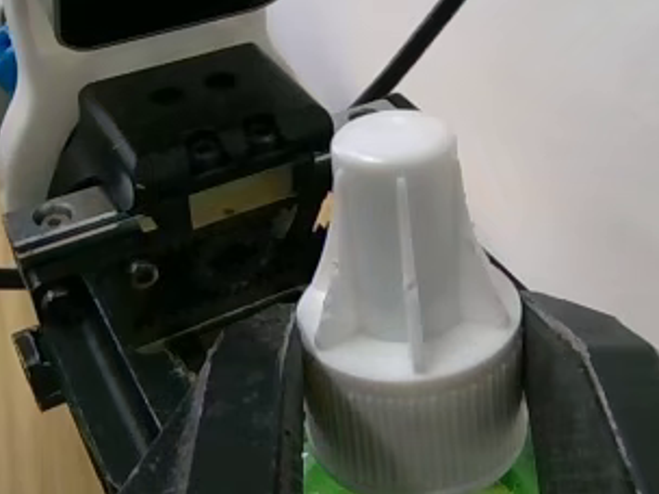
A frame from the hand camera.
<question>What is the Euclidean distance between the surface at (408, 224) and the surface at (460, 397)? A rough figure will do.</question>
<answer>Close to 19 mm.</answer>
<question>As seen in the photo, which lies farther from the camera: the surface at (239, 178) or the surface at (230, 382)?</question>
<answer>The surface at (239, 178), it's more distant.</answer>
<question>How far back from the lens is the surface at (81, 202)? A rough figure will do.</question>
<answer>Estimated at 148 mm.</answer>
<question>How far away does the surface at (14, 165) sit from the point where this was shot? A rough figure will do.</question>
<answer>It's roughly 157 mm from the lens.</answer>
